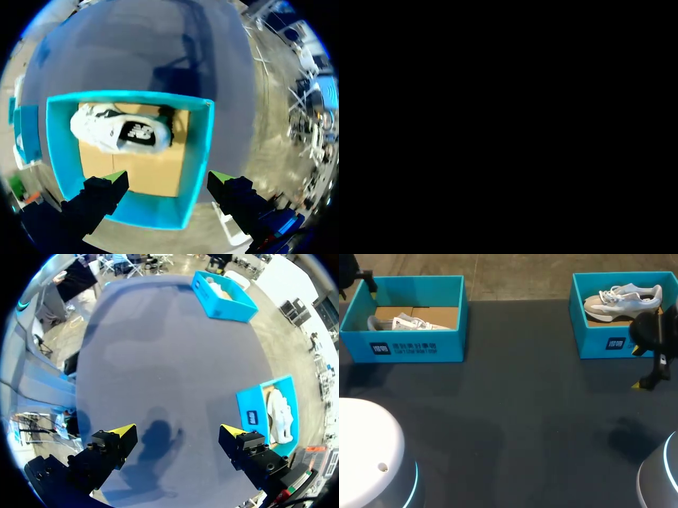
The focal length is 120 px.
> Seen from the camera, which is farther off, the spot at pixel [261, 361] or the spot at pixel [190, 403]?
the spot at pixel [261, 361]
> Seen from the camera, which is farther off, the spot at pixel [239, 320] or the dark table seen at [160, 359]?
the spot at pixel [239, 320]
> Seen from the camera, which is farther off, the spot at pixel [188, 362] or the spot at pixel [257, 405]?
the spot at pixel [188, 362]
